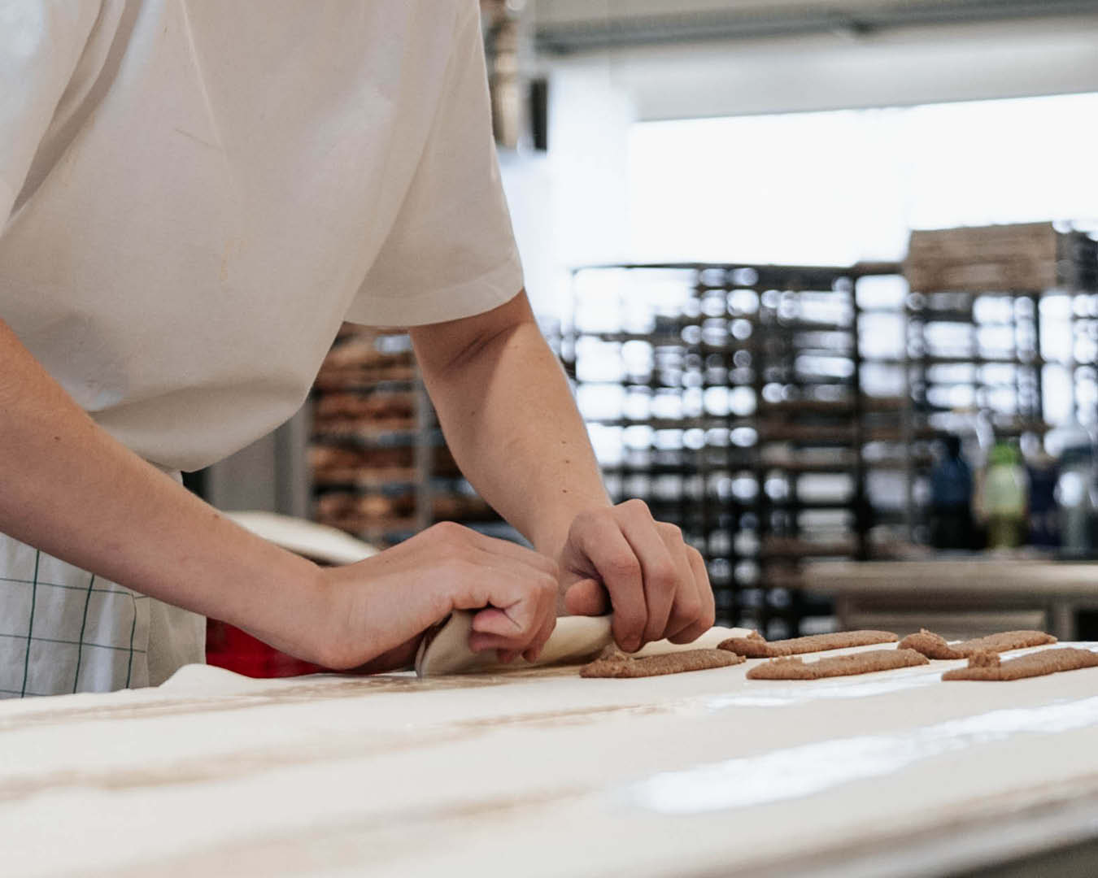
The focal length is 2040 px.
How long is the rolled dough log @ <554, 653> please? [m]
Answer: 0.22 metres
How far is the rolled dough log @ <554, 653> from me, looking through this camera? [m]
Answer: 1.38 metres
